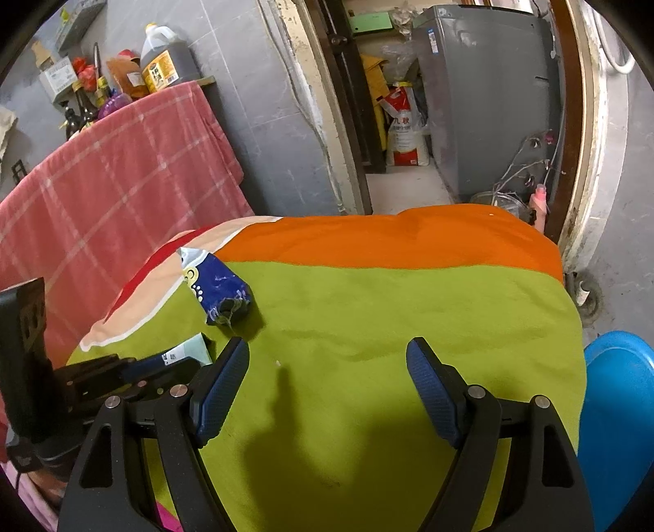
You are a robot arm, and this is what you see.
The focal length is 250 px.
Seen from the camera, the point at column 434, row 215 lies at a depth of 19.9 cm.
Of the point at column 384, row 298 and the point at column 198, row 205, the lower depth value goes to the point at column 384, row 298.
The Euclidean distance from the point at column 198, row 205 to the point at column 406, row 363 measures 47.1 cm.
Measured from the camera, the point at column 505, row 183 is 71.7 cm away.
